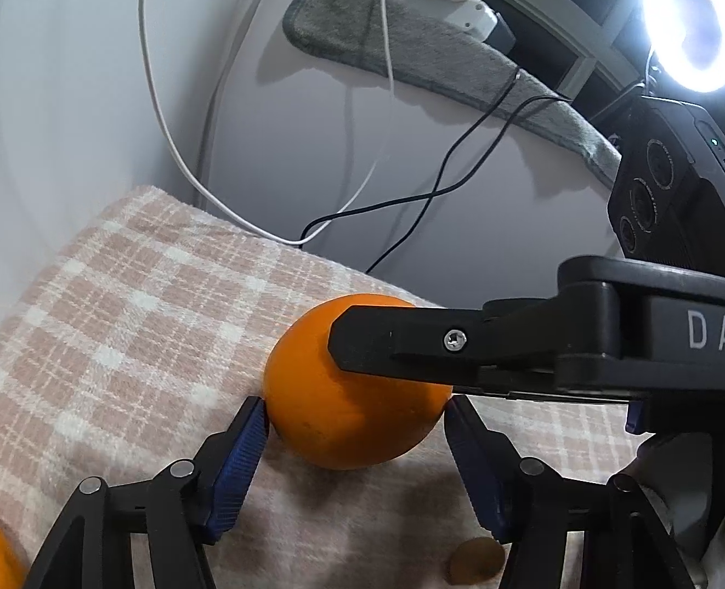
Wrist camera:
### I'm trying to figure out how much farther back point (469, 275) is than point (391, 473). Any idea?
26.9 cm.

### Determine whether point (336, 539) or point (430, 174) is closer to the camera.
Point (336, 539).

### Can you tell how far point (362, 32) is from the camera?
23.0 cm.

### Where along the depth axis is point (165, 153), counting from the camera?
24.2 cm.

